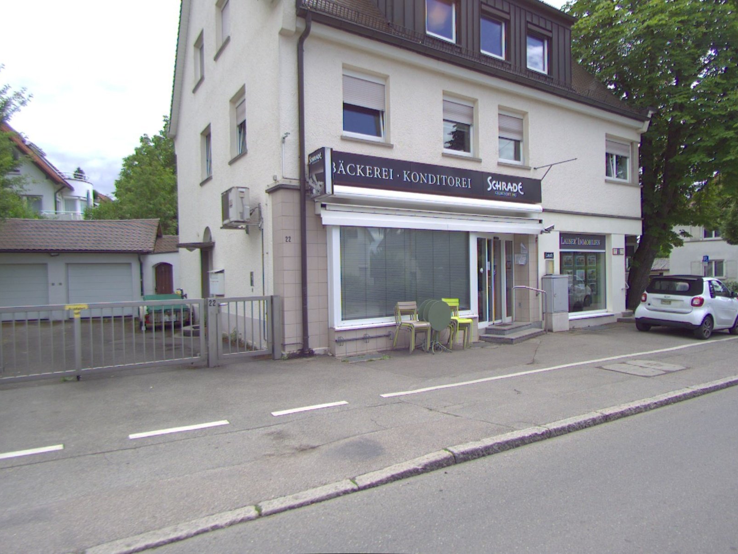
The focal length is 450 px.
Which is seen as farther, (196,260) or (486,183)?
(196,260)

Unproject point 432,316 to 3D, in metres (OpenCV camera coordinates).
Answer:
(1.29, 0.78, 9.31)

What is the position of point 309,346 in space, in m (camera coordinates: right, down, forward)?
(-1.15, 1.28, 8.72)

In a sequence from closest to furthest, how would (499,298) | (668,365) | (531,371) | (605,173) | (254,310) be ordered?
1. (531,371)
2. (668,365)
3. (254,310)
4. (499,298)
5. (605,173)

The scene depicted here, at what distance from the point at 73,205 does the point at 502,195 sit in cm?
2802

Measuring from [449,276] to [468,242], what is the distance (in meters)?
0.99

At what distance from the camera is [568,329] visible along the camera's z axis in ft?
39.8

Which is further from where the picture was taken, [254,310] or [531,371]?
[254,310]

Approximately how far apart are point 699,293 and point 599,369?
6.27 meters

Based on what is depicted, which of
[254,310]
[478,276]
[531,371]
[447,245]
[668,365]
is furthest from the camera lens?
[478,276]

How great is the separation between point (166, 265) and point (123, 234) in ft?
8.88

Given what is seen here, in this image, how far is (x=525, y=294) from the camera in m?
12.4

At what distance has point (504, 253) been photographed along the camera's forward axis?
12907 mm

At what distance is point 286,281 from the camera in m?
8.53

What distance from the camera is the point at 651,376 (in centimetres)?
708

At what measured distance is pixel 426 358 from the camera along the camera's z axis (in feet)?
27.2

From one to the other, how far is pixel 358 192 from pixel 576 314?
329 inches

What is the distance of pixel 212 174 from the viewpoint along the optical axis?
12.0 m

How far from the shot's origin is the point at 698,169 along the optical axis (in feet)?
59.6

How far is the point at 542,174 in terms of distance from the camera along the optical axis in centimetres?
1285

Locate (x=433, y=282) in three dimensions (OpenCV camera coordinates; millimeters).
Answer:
(1458, 130, 10336)

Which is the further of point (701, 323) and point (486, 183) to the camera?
point (701, 323)

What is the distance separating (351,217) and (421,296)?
2624 mm
